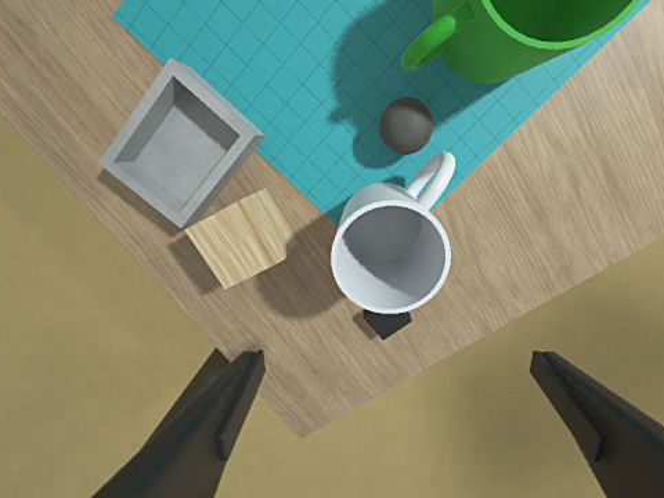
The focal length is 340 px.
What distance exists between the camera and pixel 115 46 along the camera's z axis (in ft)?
0.881

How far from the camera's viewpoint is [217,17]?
254 millimetres

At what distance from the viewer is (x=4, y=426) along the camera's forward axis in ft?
4.276

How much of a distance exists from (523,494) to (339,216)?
149.8 centimetres

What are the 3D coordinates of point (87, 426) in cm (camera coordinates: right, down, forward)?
(-83.5, 62.1, 127.2)

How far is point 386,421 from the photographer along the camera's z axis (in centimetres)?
115.4

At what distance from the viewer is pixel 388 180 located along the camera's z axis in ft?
0.900

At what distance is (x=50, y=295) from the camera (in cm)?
112.7

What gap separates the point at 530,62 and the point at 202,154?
238 mm

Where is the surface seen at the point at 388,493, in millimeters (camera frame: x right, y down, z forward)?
(222, 915, 1250)

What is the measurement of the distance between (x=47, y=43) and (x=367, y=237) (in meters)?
0.279

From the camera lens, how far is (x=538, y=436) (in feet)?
3.662

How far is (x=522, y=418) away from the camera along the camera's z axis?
1.101 meters

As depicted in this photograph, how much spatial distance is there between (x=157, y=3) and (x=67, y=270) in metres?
1.091
